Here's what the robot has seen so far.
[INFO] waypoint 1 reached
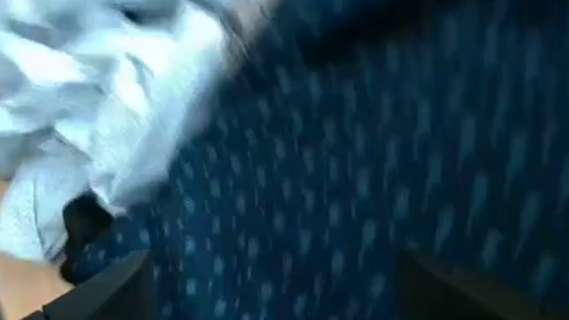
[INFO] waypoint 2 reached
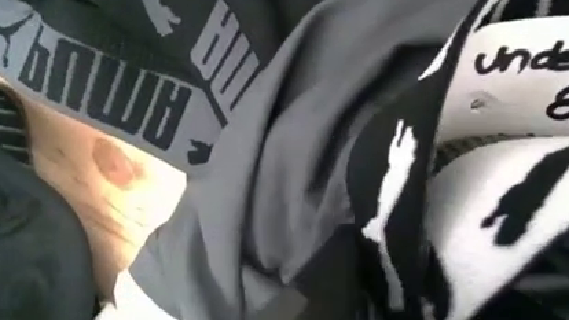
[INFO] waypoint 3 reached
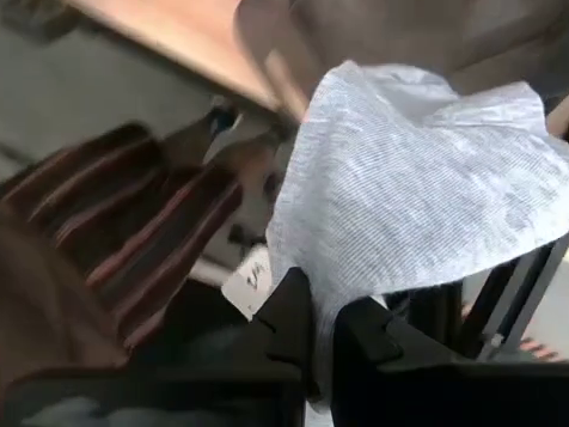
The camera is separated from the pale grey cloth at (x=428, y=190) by 10 cm.
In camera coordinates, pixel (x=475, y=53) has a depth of 29 cm.
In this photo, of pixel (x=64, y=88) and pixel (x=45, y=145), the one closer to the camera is pixel (x=64, y=88).
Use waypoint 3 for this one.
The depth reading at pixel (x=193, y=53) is 38 cm.
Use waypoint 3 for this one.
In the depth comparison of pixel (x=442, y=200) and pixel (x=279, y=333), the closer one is pixel (x=279, y=333).
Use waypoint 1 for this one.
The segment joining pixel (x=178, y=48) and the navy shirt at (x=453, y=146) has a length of 16 cm.
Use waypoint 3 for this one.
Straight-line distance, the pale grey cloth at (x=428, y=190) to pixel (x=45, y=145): 229 cm.
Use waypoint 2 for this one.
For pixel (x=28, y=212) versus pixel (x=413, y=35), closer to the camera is pixel (x=413, y=35).
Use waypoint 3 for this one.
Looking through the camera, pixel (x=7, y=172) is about 227 cm away.
